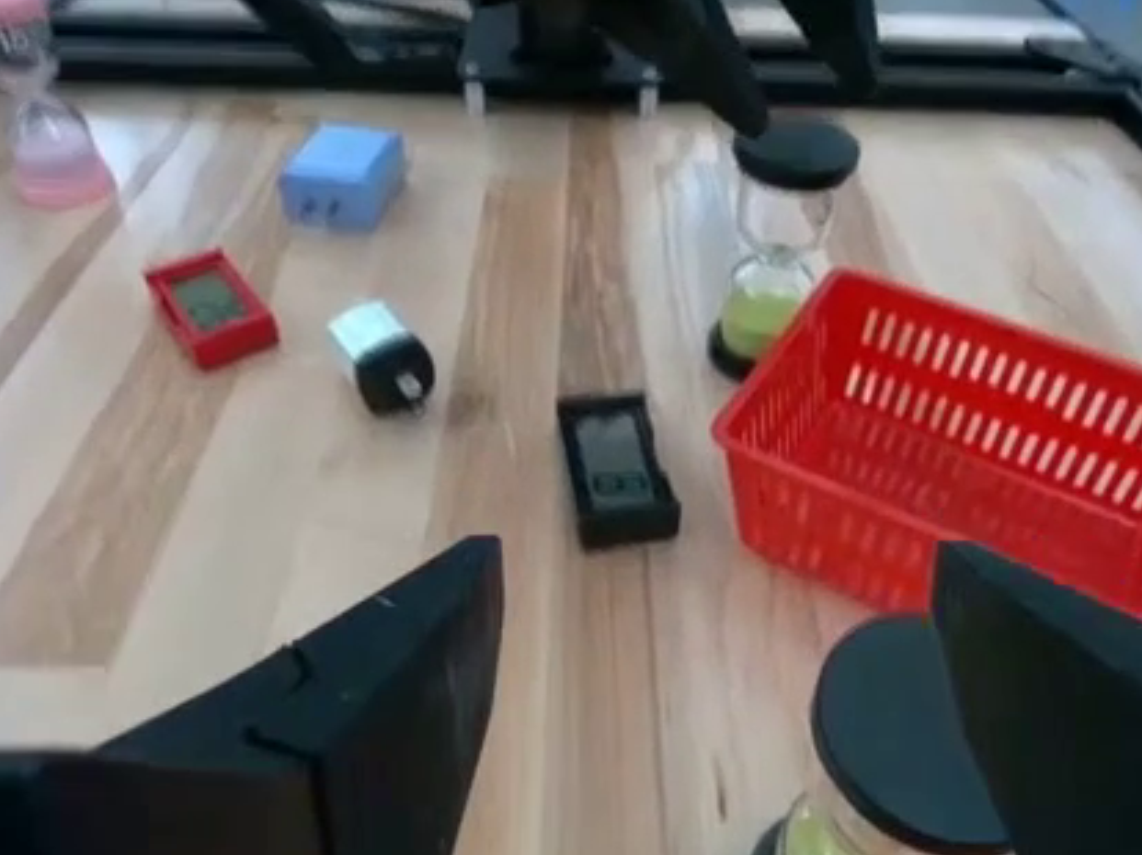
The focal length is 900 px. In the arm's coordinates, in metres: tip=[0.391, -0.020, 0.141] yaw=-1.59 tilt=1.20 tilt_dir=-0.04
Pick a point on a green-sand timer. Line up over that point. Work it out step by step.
Green-sand timer: at (889, 784)
Going straight down, the gripper lands: below the image
Gap right in the image ≈ 0.035 m
Gap up in the image ≈ 0.003 m
Image right, in the arm's axes = (cos(yaw), sin(yaw)) = (cos(-1.59), sin(-1.59)) = (-0.019, -1.000)
Image up, in the arm's axes = (-sin(yaw), cos(yaw)) = (1.000, -0.019)
Move = gap right · image right + gap up · image up = 0.035 · (-0.019, -1.000) + 0.003 · (1.000, -0.019) = (0.002, -0.035) m
New position = tip + move = (0.391, -0.020) + (0.002, -0.035) = (0.393, -0.055) m
Length of the move = √(0.002² + (-0.035)²) = 0.035 m
Already lined up (within 0.02 m)? 0.035 ≥ 0.02, so no
